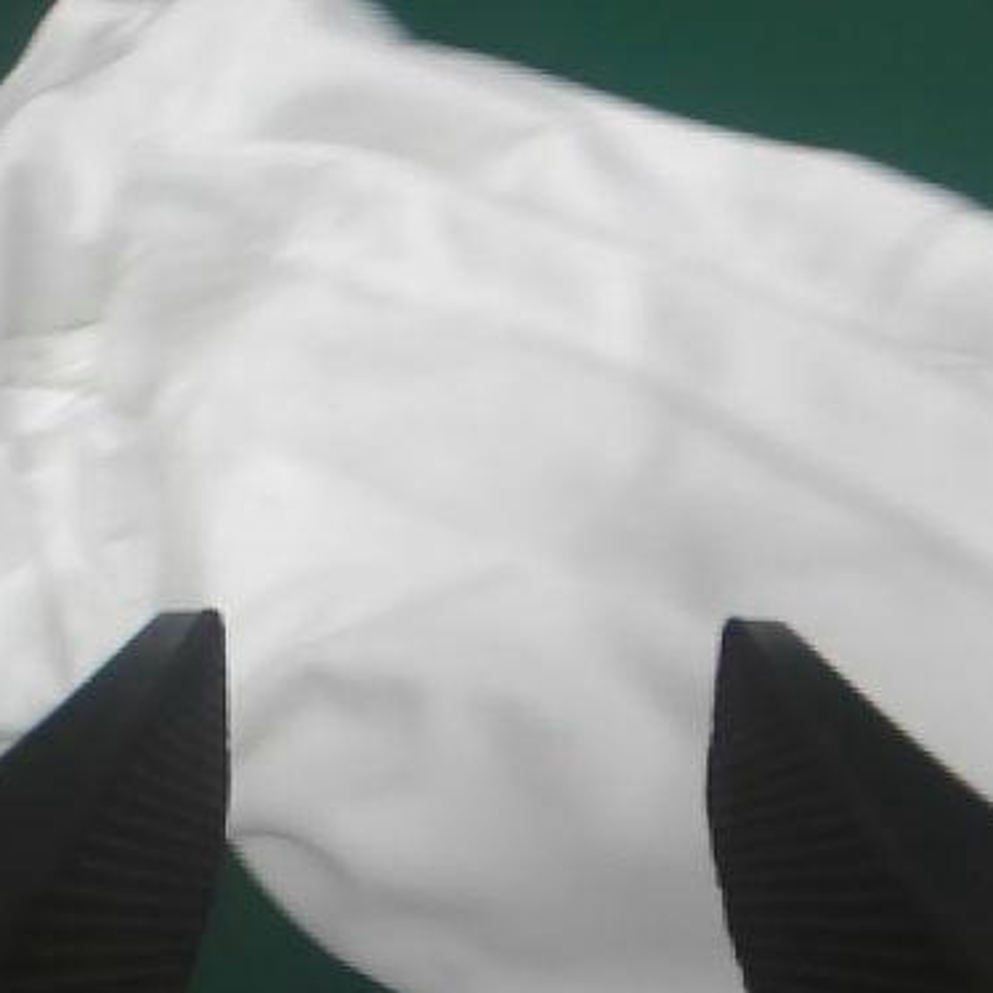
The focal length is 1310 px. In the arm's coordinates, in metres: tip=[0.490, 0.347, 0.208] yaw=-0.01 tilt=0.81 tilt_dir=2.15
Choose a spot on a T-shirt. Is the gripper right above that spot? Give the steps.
T-shirt: at (511, 479)
Spot straight below the gripper: (802, 734)
Gap right in the picture ~ -0.052 m
Gap up in the picture ~ 0.046 m
Picture right, in the arm's axes = (cos(yaw), sin(yaw)) = (cos(-0.01), sin(-0.01)) = (1.000, -0.010)
Picture up, in the arm's axes = (-sin(yaw), cos(yaw)) = (0.010, 1.000)
Move = gap right * picture right + gap up * picture up = -0.052 * (1.000, -0.010) + 0.046 * (0.010, 1.000) = (-0.052, 0.047) m
Target = tip + move = (0.490, 0.347) + (-0.052, 0.047) = (0.438, 0.394) m
Length of the move = sqrt((-0.052)**2 + 0.047**2) = 0.070 m
Lined up (within 0.02 m)? 0.070 >= 0.02, so no
